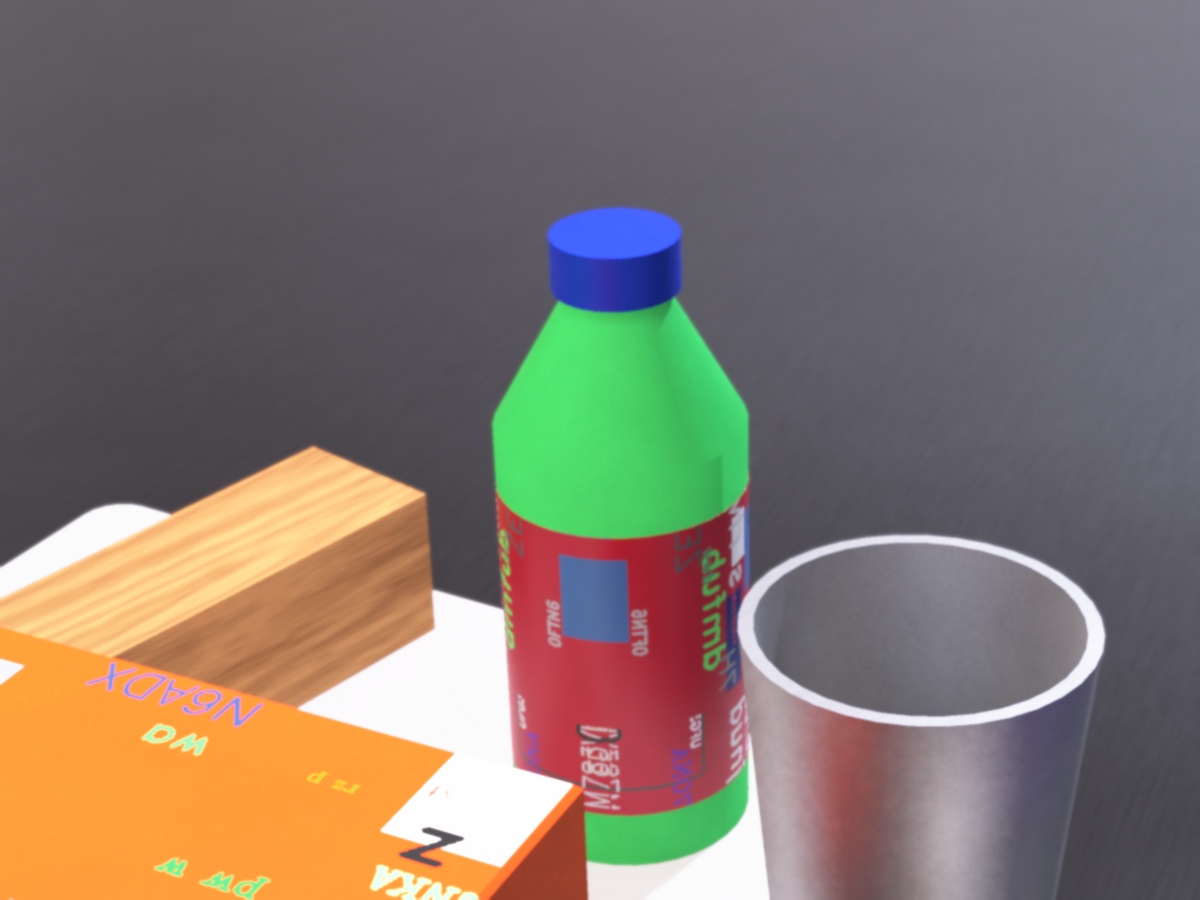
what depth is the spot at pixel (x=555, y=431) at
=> about 53.6 cm
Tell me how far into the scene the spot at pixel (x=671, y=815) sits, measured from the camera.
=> about 57.5 cm
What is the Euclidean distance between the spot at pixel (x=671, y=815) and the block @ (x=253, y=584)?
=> about 12.9 cm
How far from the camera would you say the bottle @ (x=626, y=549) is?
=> about 53.9 cm
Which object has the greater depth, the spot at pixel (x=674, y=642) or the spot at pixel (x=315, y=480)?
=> the spot at pixel (x=315, y=480)
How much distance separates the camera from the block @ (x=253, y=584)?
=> about 62.0 cm
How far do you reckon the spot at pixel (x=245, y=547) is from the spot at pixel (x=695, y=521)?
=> about 15.1 cm
